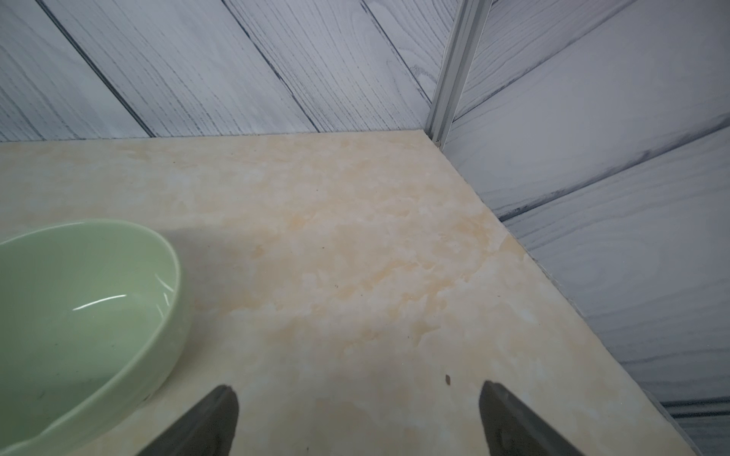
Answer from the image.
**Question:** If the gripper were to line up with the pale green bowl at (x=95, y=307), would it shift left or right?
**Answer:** left

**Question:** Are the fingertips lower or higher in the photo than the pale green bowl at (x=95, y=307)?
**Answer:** lower

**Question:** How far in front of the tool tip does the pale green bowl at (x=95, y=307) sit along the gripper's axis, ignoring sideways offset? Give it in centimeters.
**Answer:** approx. 5.9 centimeters

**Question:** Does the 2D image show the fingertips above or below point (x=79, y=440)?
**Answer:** above

